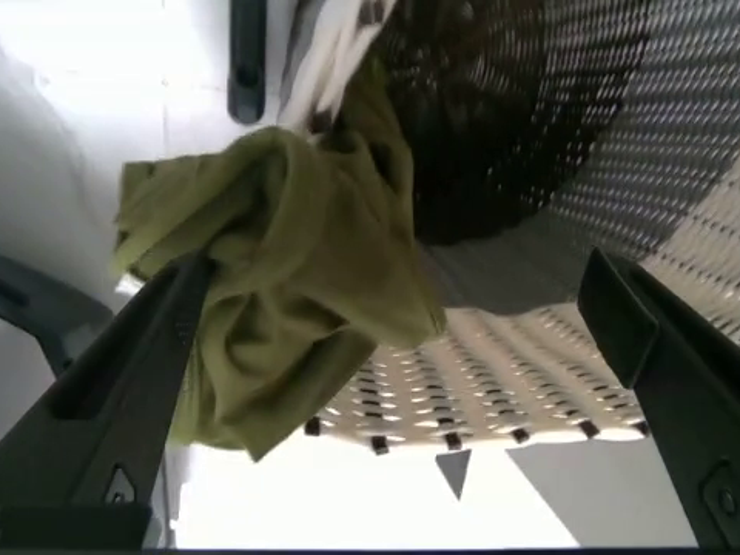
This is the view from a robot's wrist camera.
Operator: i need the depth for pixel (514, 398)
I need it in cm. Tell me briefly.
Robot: Estimated at 26.1 centimetres.
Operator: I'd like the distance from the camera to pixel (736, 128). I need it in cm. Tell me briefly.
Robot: It's about 39.1 centimetres away.
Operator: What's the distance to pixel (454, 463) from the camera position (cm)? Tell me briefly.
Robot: Its depth is about 77.5 centimetres.
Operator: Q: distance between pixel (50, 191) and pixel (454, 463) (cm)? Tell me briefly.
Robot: About 65.7 centimetres.
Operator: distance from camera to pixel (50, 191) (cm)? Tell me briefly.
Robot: It's roughly 52.4 centimetres from the lens.
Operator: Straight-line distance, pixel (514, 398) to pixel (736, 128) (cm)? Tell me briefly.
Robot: Roughly 30.6 centimetres in a straight line.
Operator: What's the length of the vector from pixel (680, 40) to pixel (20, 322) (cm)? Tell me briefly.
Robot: I get 61.0 centimetres.
